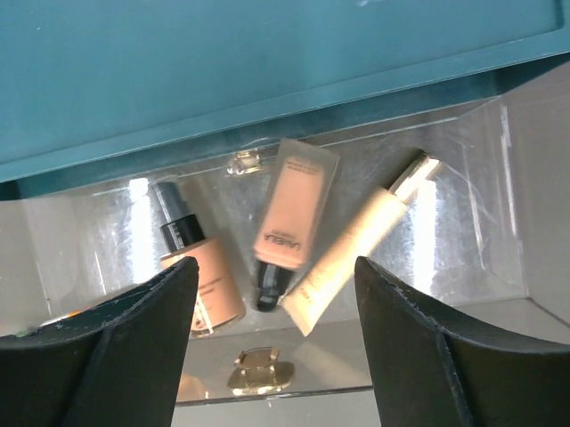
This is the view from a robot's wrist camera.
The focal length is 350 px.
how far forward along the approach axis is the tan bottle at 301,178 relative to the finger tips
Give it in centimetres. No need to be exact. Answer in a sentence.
Counting only the direction the gripper points, the tan bottle at 301,178 is ahead of the jaw tips by 7 cm.
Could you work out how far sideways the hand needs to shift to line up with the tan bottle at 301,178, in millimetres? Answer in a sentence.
The left/right displacement of the tan bottle at 301,178 relative to the tool tip is 14 mm to the right.
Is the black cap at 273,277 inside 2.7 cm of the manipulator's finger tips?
No
